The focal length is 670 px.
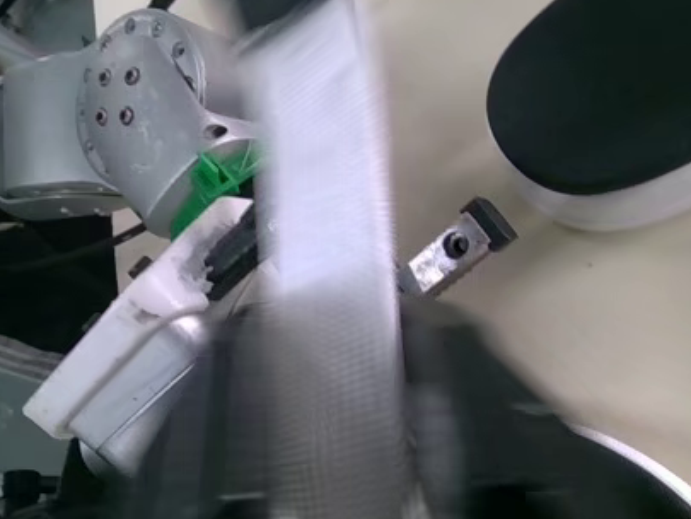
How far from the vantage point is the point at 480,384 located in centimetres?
7.7

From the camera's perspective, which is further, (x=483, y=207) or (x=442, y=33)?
(x=442, y=33)

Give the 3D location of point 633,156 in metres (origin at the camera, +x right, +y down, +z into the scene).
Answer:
(0.081, -0.029, 0.194)

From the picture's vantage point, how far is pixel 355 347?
85 mm

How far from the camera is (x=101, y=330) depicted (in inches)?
5.35

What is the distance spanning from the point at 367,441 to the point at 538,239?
6.11 inches

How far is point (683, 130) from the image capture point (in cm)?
18.9

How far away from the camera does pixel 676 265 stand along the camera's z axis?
196 mm

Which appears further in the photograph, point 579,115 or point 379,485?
point 579,115

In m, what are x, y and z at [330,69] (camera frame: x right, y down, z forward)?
(-0.003, -0.030, 0.105)

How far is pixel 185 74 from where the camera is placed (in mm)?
198

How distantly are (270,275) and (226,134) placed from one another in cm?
10.8

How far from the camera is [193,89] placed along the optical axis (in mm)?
197

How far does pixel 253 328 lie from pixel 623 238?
0.15 meters

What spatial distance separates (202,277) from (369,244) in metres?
0.07

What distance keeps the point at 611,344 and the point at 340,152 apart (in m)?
0.13

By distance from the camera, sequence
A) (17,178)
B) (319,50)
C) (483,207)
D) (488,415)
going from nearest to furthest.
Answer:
(488,415), (319,50), (483,207), (17,178)

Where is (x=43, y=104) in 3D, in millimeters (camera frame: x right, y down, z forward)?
(-106, -54, 223)

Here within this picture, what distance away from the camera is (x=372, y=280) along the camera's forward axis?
8.9 centimetres

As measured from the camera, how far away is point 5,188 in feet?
0.77

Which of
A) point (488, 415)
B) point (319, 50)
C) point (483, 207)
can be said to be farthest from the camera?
point (483, 207)

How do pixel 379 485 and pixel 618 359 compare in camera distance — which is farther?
pixel 618 359
